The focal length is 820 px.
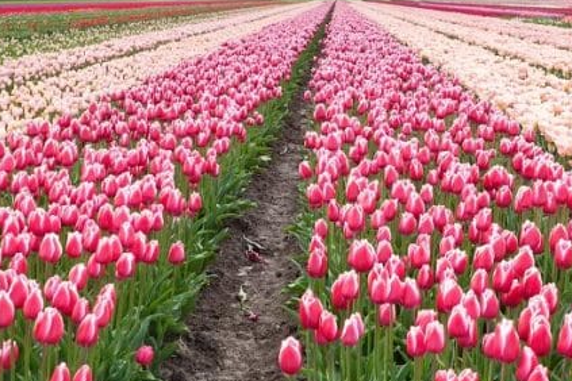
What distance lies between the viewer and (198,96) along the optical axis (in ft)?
36.5

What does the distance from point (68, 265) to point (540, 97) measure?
8457 mm

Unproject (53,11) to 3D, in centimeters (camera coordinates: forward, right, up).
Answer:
(5625, -1619, 1249)

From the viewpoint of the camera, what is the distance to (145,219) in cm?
487

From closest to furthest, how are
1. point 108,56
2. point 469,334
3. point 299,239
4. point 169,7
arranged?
point 469,334
point 299,239
point 108,56
point 169,7

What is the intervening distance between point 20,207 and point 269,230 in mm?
3003

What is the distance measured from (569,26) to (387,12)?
21106 millimetres

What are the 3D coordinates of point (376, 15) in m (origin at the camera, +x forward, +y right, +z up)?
(49.79, 5.56, 10.78)

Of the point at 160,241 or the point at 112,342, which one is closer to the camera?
the point at 112,342

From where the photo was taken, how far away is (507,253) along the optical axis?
473 cm

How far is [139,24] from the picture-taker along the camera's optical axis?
3955cm

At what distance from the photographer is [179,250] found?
4.73 m

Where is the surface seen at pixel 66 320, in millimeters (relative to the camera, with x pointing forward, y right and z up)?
(4264, -1128, -667)

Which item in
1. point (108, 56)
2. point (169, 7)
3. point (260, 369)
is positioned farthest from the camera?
point (169, 7)

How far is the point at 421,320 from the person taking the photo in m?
3.51

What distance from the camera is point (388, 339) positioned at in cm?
384

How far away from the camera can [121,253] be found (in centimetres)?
439

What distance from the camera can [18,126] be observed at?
9.64 m

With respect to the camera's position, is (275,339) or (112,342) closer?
(112,342)

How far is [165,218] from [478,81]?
872 cm

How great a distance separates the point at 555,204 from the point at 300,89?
12.7 m

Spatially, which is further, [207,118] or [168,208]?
[207,118]

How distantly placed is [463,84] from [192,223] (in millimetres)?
8456
